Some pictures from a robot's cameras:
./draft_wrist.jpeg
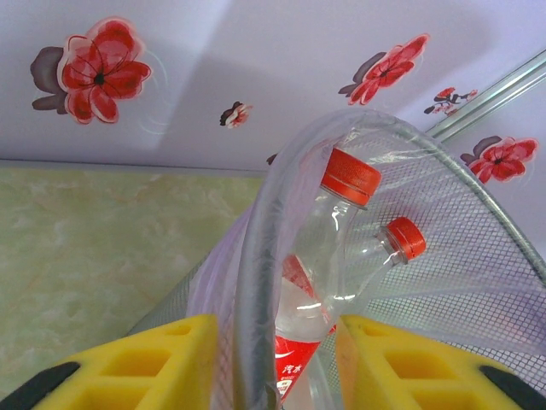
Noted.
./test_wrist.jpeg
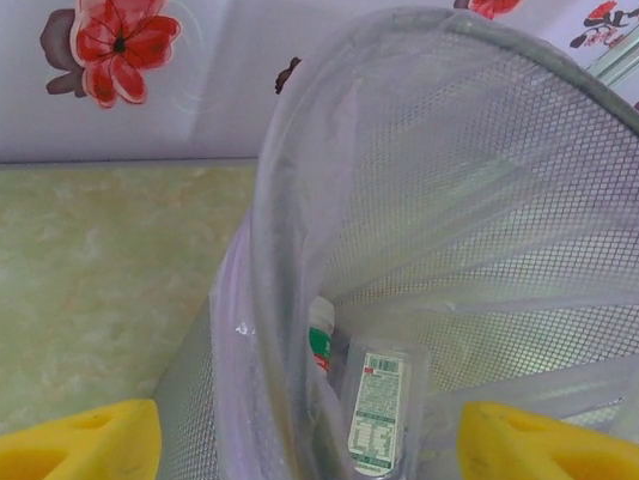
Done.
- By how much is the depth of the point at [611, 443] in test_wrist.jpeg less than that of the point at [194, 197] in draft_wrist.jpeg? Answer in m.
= 0.36
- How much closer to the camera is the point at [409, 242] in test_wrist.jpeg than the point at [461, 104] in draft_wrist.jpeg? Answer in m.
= 0.29
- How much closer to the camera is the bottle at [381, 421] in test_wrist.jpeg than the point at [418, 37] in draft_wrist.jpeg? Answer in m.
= 0.08
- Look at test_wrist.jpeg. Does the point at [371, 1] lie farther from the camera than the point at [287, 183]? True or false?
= true
